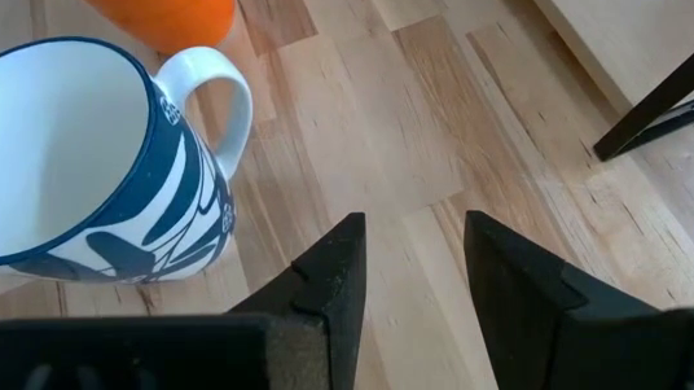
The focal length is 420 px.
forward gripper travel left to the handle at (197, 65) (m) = 0.065
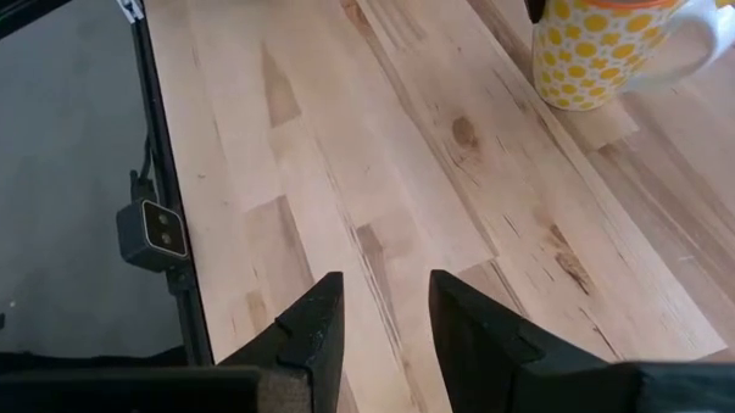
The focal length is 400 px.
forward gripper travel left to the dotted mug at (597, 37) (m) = 0.152
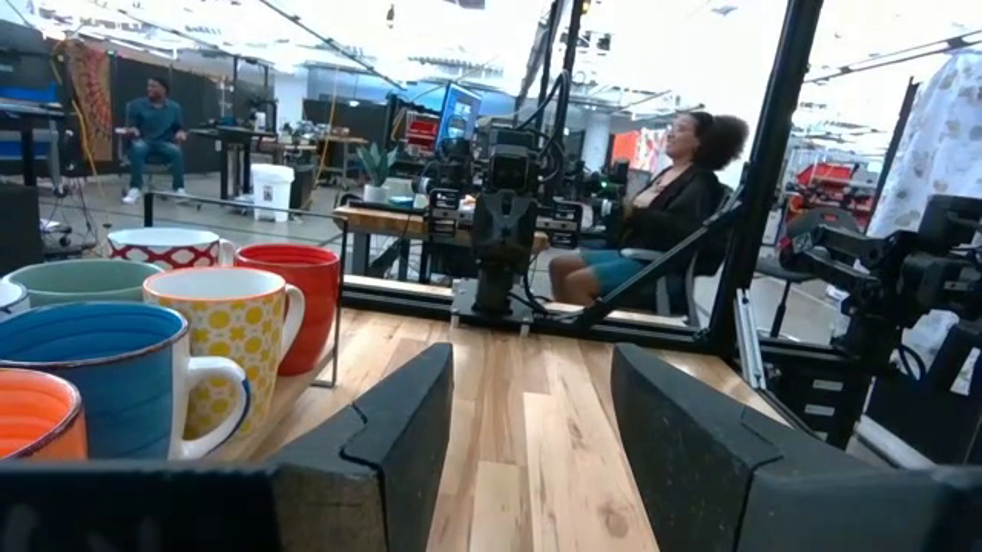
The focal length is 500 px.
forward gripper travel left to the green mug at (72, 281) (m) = 0.228
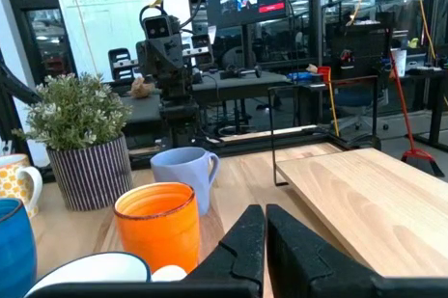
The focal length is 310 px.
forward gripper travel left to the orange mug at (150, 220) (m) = 0.165
